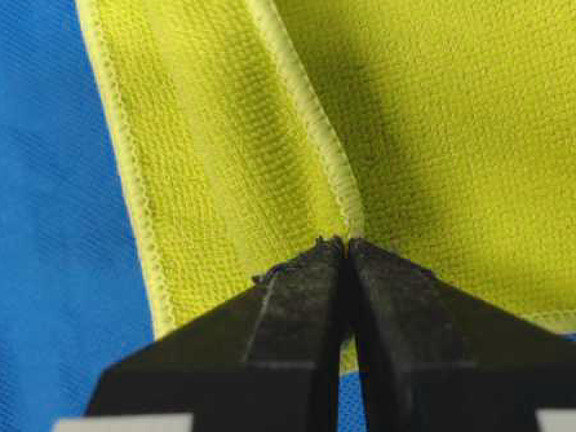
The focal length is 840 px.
Query: What's the range from the camera to the towel at 470,101?
Result: 187 mm.
Query: Along the viewing direction, how far away is point 238,158?
Result: 181 mm.
Query: How far into the scene is point 496,62, counting from the camera?
Result: 187 mm.
Query: camera to point 344,74 distance pls
Result: 191 mm.
Query: Would you say point 115,194 sits under 100 mm away from the camera? True or false?
Result: False.
Query: How far is point 225,106 away from the towel at 470,101?
Result: 55 mm.
